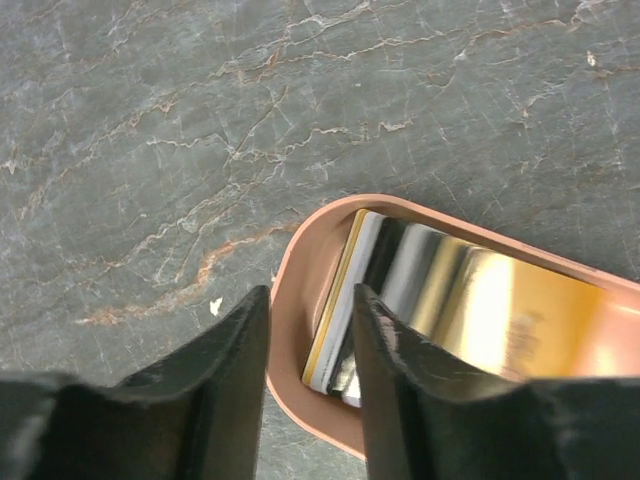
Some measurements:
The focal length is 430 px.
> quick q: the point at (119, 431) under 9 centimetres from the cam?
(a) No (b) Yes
(b)
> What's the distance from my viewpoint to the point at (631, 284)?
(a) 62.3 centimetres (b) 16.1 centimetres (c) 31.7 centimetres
(b)
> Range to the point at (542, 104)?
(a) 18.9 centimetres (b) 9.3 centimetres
(a)
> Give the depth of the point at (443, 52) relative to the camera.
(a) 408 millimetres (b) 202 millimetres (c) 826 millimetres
(b)
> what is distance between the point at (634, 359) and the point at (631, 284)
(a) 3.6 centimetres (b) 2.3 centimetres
(a)
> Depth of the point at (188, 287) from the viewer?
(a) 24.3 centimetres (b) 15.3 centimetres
(a)
